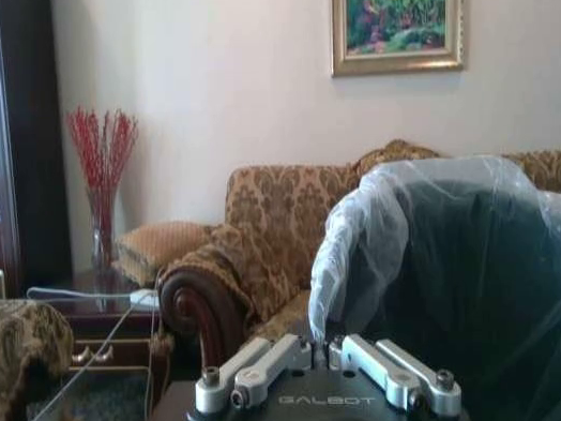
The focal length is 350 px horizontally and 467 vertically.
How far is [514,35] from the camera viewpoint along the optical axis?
2.088 m

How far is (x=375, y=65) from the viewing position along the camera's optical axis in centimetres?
218.4

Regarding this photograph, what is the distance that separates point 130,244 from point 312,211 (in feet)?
3.264

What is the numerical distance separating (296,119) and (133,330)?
1.324 meters

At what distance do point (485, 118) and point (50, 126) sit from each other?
9.137ft

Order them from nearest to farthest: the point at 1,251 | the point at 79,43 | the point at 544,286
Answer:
the point at 544,286
the point at 1,251
the point at 79,43

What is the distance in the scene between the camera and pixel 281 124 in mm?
2266

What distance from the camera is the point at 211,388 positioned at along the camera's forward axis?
0.474ft

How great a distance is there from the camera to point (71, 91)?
2.409 metres

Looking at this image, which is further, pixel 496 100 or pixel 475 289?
pixel 496 100

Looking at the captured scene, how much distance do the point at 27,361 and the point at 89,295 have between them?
870mm

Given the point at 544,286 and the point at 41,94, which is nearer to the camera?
the point at 544,286

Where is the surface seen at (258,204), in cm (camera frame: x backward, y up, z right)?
(-197.6, 2.8, -12.1)

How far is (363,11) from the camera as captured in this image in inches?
85.21

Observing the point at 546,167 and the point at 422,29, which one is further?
the point at 422,29

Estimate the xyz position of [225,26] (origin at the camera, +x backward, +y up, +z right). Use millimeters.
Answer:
(-2278, 894, -354)

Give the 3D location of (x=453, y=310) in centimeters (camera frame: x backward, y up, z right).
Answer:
(-25.2, -5.6, 12.9)

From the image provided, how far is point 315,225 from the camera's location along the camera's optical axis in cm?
192.9

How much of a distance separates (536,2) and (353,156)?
1324 mm

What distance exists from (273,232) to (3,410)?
1.265 m

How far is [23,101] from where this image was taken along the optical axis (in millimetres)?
2120

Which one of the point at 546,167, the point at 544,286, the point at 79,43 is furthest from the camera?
the point at 79,43

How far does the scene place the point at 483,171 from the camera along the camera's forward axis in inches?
9.78
